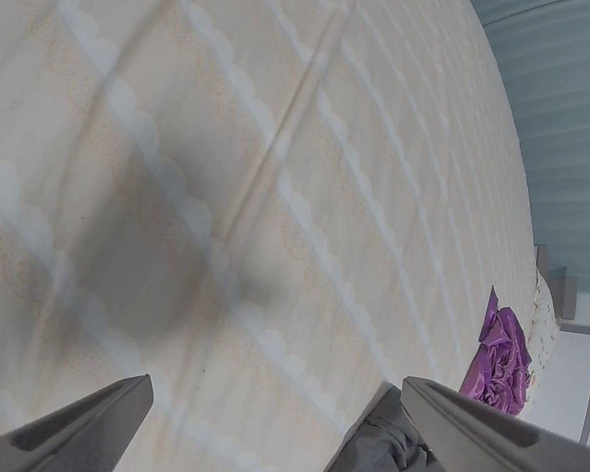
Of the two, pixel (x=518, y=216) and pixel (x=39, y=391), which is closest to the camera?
Pixel (x=39, y=391).
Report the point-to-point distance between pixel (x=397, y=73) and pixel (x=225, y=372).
~13.8in.
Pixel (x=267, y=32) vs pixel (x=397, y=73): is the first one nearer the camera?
Yes.
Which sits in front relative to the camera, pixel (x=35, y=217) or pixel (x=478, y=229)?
Pixel (x=35, y=217).
